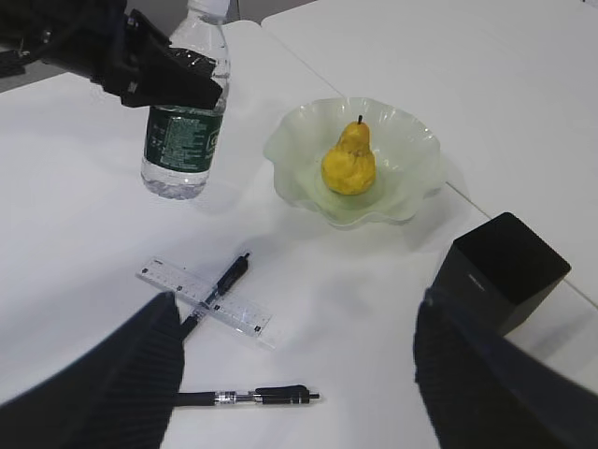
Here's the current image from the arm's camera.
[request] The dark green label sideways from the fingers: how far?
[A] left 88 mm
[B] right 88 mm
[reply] [A]
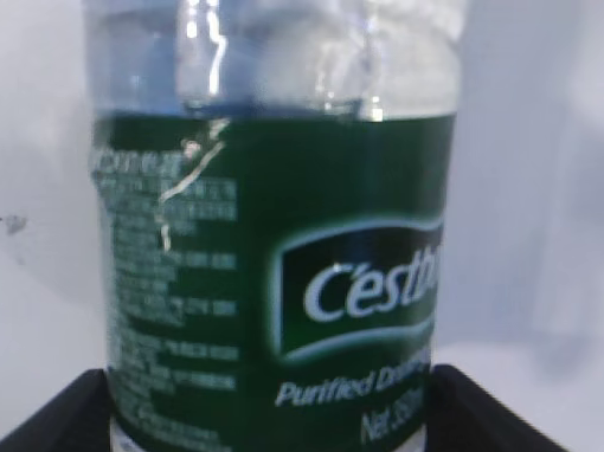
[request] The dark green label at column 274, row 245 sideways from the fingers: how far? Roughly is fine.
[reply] Right 1 mm.
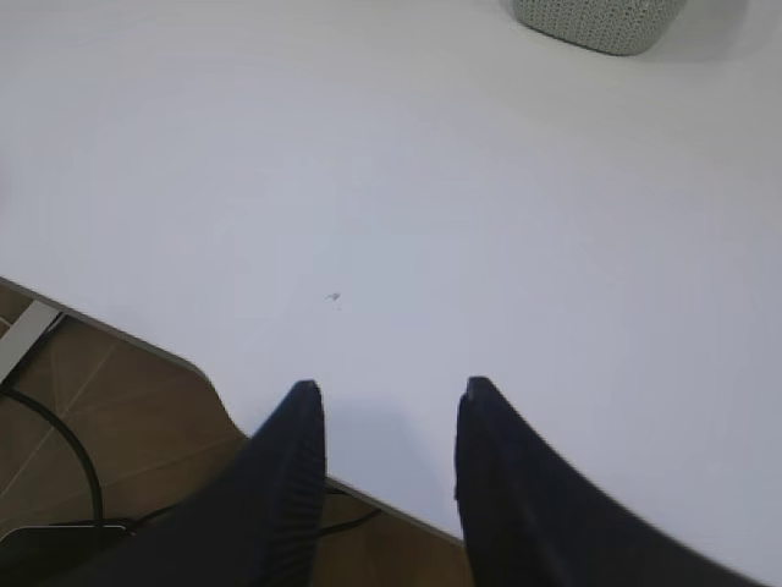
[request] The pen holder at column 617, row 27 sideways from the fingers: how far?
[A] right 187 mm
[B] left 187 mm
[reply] [A]
